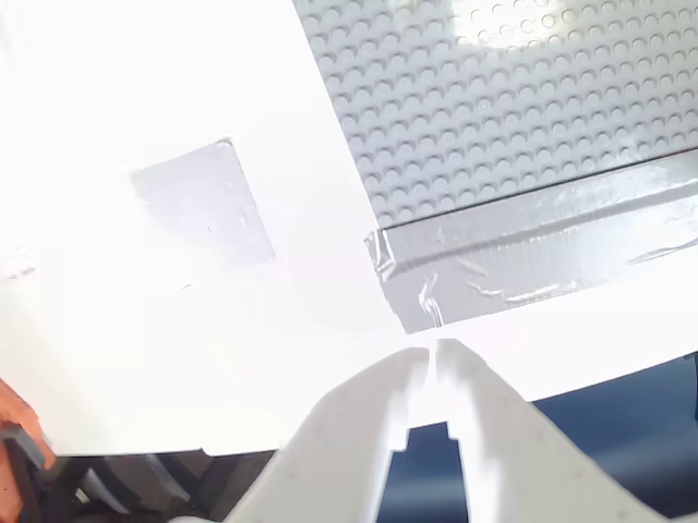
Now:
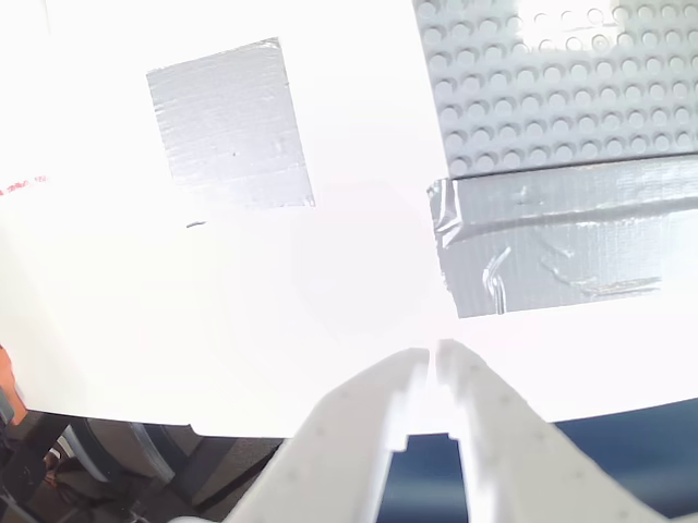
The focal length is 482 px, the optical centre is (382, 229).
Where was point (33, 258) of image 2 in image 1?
[53, 329]
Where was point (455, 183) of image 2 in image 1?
[384, 232]
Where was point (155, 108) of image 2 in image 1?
[140, 199]
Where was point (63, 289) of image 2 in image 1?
[83, 351]
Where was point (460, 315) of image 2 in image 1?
[407, 331]
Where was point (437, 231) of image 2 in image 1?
[377, 270]
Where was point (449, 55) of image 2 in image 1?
[364, 134]
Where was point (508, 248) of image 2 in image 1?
[436, 275]
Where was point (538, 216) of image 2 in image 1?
[454, 248]
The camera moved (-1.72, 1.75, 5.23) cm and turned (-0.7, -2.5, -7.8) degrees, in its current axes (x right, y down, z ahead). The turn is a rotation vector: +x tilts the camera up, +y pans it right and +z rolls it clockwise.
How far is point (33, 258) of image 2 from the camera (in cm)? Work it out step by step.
Match in image 1: (53, 329)
Lens distortion: too large to triangulate
Depth ≈ 22.6 cm
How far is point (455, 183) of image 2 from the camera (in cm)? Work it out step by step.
Match in image 1: (384, 232)
Lens distortion: small
Corrected for the turn = (384, 232) rotated by (0.7, 2.5, 7.8) degrees = (405, 228)
Disparity in x = 405 - 455 = -50 px
Pixels from centre = 405 - 382 = 23 px
Depth = (focal length × move right - pixels from centre × move ahead) / disparity = (482 × (-1.72) - 23 × 5.23) / (-50) = (-829.04 - 120.29) / (-50) = -949.33 / (-50) = 19.0 cm
